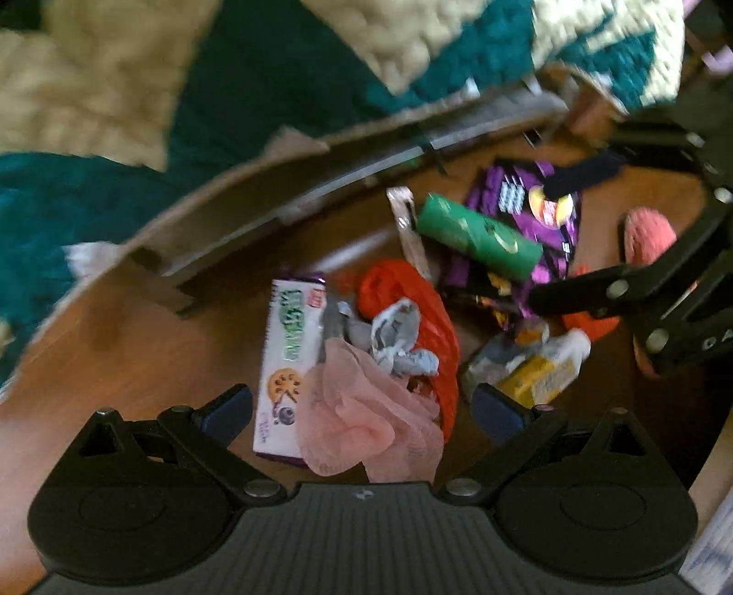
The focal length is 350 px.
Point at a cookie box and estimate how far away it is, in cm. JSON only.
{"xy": [287, 362], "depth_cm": 30.9}
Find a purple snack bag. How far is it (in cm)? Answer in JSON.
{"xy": [541, 215], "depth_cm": 36.1}
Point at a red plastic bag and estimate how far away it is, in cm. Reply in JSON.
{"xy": [433, 327], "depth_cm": 33.3}
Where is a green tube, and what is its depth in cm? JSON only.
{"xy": [477, 236], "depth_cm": 35.4}
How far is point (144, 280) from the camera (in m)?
0.243
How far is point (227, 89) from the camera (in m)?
0.116
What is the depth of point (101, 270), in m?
0.151
